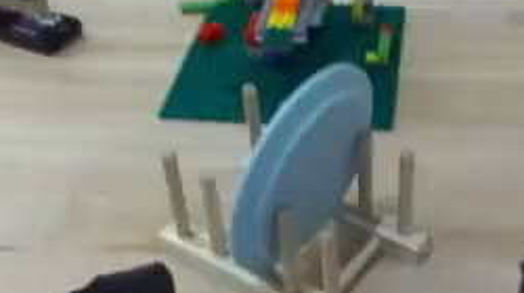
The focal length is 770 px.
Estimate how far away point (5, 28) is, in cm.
59.3
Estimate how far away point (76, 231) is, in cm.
45.0
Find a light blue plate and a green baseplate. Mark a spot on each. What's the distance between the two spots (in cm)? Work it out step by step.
Light blue plate: pixel (298, 172), depth ≈ 35.2 cm
Green baseplate: pixel (219, 68), depth ≈ 56.4 cm
Offset across the image ≈ 11.5 cm
Depth offset = 56.4 - 35.2 = 21.2 cm
Total distance = √(offset across the image² + depth offset²) = √(11.5² + 21.2²) = 24.1 cm
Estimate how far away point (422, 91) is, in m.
0.541
